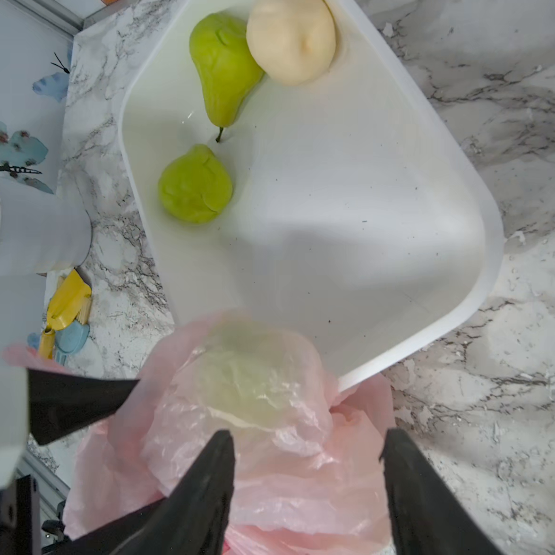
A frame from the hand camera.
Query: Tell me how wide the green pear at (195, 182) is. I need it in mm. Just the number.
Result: 68
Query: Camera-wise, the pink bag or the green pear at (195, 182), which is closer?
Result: pink bag
